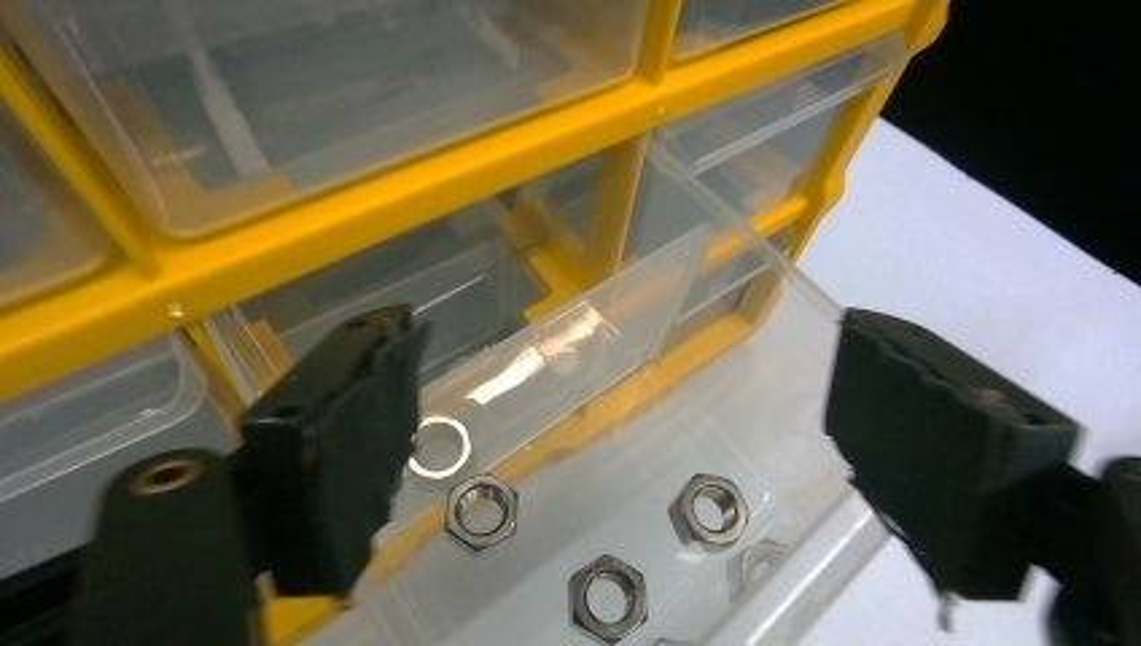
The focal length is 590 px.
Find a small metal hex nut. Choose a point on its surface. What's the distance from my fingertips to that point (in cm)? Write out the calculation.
Where the fingertips would meet: at (620, 362), depth ≈ 11.4 cm
Small metal hex nut: at (711, 488), depth ≈ 17.8 cm
Ahead = object depth - fingertip depth = 17.8 - 11.4 = 6.4 cm
Right of the fingertips ≈ 3.3 cm
Down from the fingertips ≈ 4.3 cm
Total distance = √(ahead² + right² + down²) = √(6.4² + 3.3² + 4.3²) = 8.4 cm
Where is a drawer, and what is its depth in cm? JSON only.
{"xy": [248, 100], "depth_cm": 9.9}
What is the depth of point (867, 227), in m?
0.441
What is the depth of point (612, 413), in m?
0.317
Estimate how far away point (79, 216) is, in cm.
9.4
